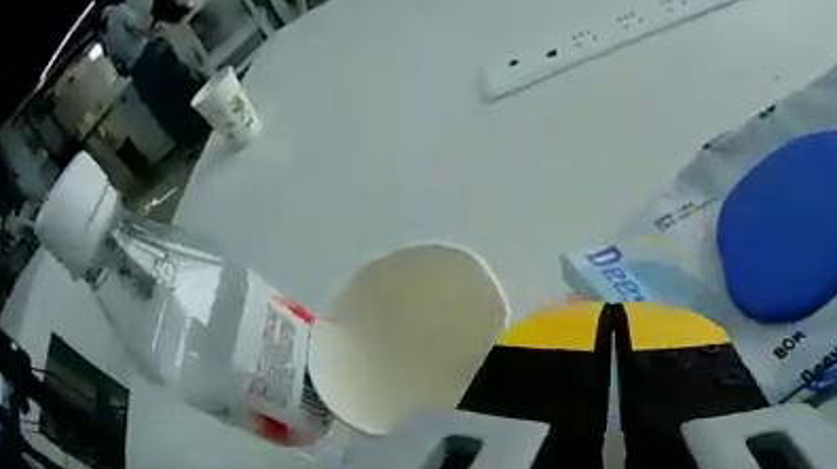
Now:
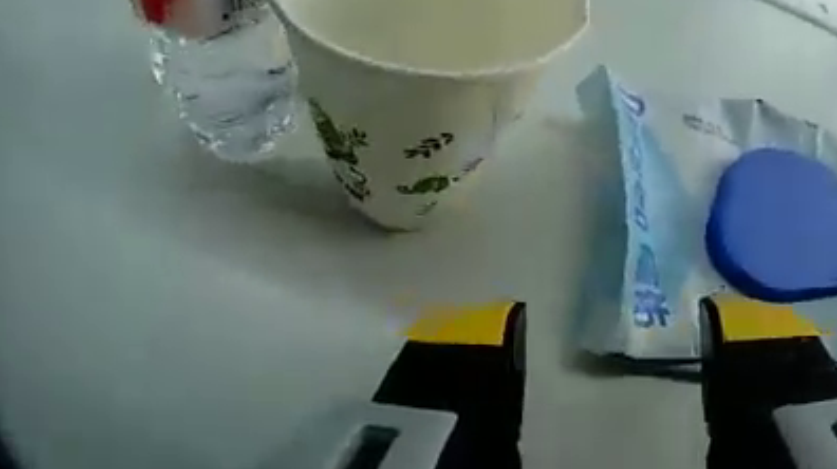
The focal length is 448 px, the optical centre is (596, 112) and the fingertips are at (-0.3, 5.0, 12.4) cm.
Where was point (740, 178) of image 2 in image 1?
[729, 228]
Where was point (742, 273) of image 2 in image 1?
[776, 311]
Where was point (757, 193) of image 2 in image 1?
[751, 226]
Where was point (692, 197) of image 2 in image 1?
[707, 281]
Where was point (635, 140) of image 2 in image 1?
[625, 286]
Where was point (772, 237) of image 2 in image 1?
[785, 253]
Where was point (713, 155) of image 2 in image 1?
[699, 230]
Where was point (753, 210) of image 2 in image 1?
[754, 246]
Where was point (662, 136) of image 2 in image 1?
[650, 254]
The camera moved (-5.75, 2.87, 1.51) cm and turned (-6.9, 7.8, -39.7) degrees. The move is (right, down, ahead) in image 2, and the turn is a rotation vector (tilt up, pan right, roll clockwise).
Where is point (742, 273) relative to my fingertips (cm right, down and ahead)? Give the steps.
Same point in image 1: (776, 311)
Lens distortion: large, but it mostly cancels out here
Corrected for the turn = (776, 311) rotated by (6.9, -7.8, 39.7) degrees = (569, 293)
Shift in x = 569 − 742 = -173 px
Pixels from centre = 569 − 596 = -27 px
Depth = (focal length × move right − pixels from centre × move ahead) / shift = (448 × (-5.75) − (-27) × 1.51) / (-173) = (-2576 − (-40.77)) / (-173) = -2535.23 / (-173) = 14.7 cm
Right of the camera ≈ 5.2 cm
Down from the camera ≈ 5.8 cm
Offset = (right, down, depth) − fingertips = (5.2, 5.8, 14.7) − (-0.3, 5.0, 12.4) = (5.5, 0.8, 2.3) cm
Between the fingers? no
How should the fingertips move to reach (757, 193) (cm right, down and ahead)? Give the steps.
Same point in image 1: (751, 226)
Lens distortion: small
Corrected for the turn = (751, 226) rotated by (6.9, -7.8, 39.7) degrees = (602, 220)
Shift in x = 602 − 757 = -155 px
Pixels from centre = 602 − 596 = 6 px
Depth = (focal length × move right − pixels from centre × move ahead) / shift = (448 × (-5.75) − 6 × 1.51) / (-155) = (-2576 − 9.06) / (-155) = -2585.06 / (-155) = 16.7 cm
Right of the camera ≈ 6.4 cm
Down from the camera ≈ 3.2 cm
Offset = (right, down, depth) − fingertips = (6.4, 3.2, 16.7) − (-0.3, 5.0, 12.4) = (6.7, -1.8, 4.3) cm
Between the fingers? no
